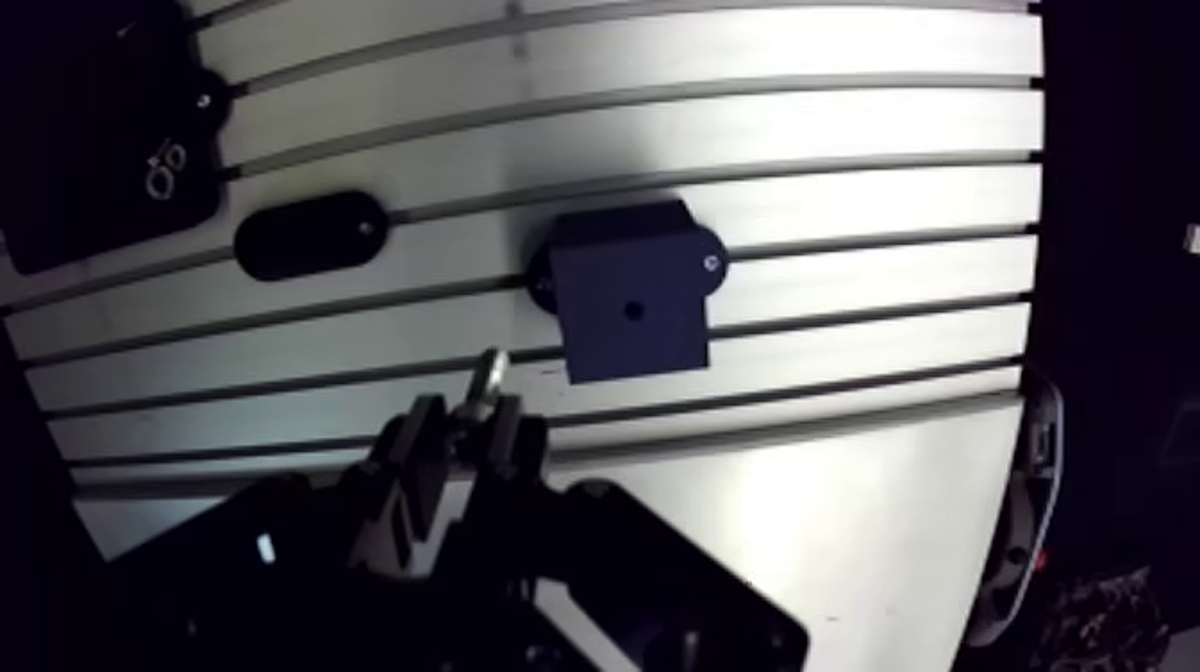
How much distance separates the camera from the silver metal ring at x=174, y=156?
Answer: 14.3 in.
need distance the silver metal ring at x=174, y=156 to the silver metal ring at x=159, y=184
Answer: 0.9 in.
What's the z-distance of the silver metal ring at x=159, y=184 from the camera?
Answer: 14.6 in.
